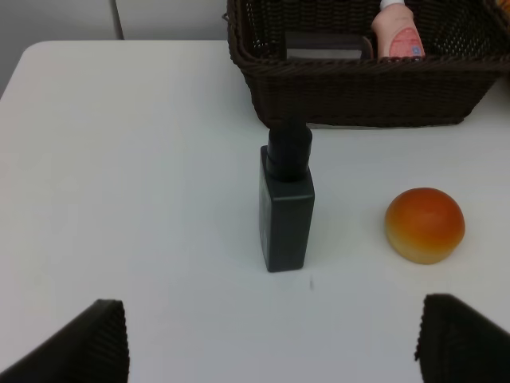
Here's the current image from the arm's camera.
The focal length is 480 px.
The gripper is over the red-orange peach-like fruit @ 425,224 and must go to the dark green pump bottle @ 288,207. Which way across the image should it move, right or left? Left
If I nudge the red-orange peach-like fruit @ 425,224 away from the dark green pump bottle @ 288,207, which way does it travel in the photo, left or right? Right
